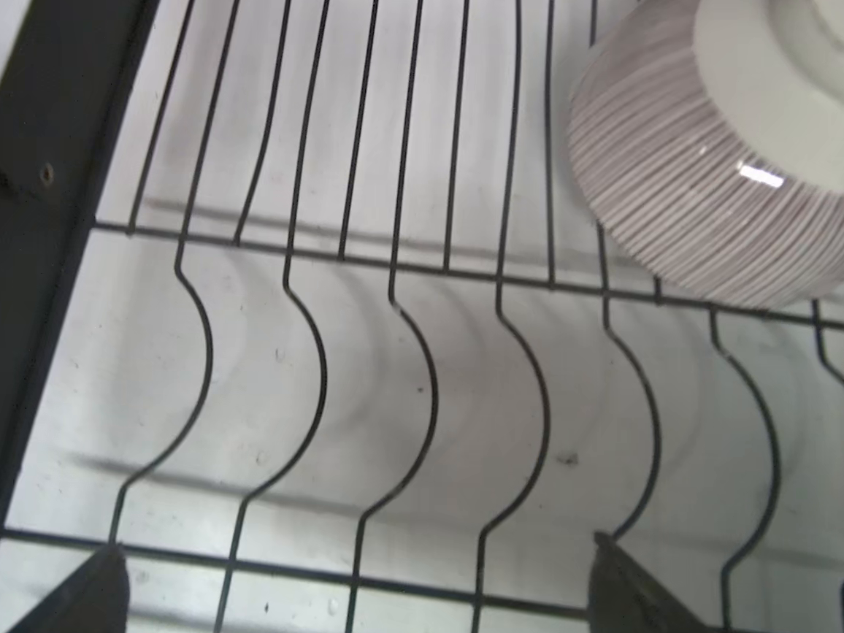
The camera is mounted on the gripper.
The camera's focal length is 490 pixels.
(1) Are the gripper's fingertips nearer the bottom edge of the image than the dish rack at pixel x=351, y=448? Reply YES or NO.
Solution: YES
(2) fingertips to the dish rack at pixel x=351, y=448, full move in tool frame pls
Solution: left 0.1 inches, down 1.2 inches and forward 2.4 inches
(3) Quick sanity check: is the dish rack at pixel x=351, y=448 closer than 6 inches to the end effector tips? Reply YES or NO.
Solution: YES
